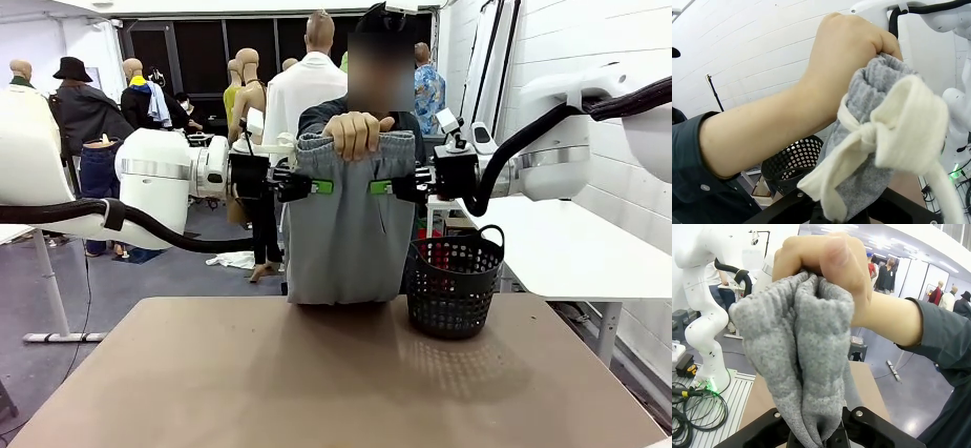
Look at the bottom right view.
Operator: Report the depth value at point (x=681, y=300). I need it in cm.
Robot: It's about 221.9 cm away.
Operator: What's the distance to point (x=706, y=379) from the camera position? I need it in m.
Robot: It's 0.685 m away.
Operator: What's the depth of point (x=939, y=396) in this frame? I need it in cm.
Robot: Around 203.9 cm.
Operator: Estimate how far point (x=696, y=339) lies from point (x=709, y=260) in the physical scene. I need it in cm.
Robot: Straight line: 32.3 cm.
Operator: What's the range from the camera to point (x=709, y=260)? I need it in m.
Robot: About 0.522 m from the camera.
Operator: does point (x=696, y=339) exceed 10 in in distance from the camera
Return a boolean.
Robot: true
